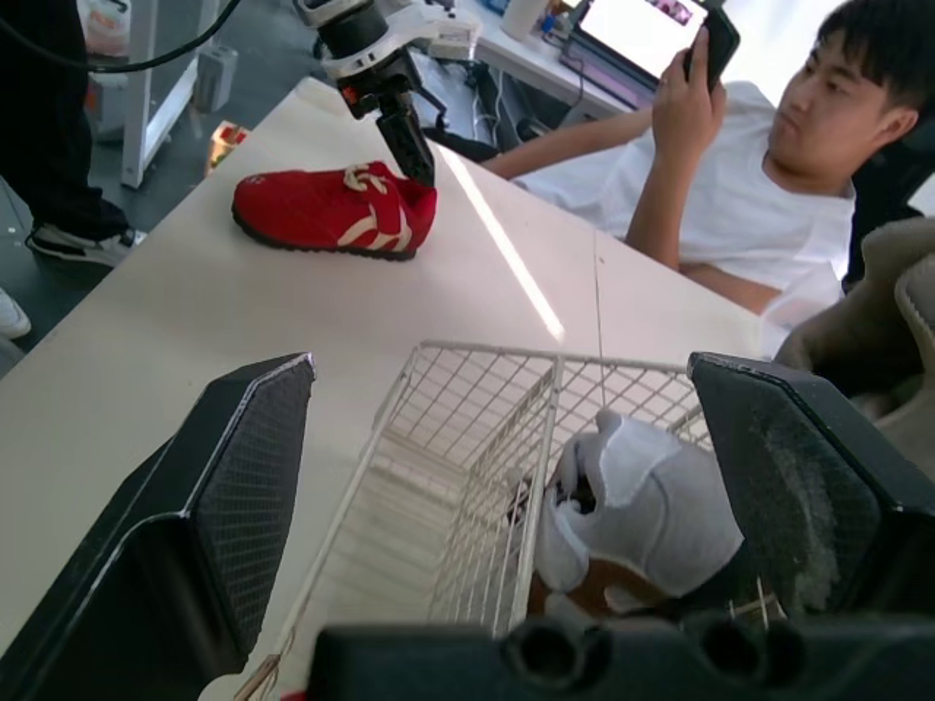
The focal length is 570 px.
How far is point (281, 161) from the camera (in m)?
0.517
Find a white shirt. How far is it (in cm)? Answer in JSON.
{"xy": [767, 234], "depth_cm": 85.8}
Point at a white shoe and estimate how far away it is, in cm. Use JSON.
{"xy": [47, 240], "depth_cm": 121.8}
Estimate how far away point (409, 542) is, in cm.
33.6
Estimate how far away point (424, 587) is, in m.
0.323
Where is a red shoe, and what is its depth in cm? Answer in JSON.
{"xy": [361, 211], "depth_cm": 44.8}
